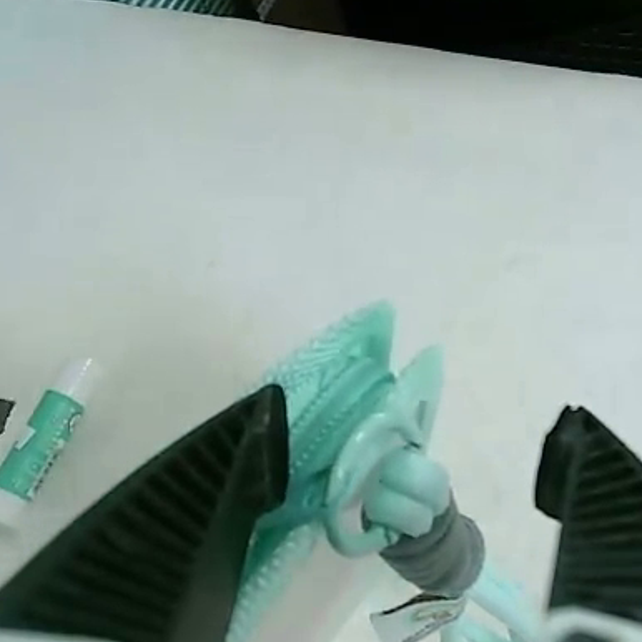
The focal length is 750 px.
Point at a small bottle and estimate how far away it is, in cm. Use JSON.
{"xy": [44, 436], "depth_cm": 31.4}
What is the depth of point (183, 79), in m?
0.388
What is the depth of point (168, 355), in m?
0.327
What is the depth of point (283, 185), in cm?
35.4
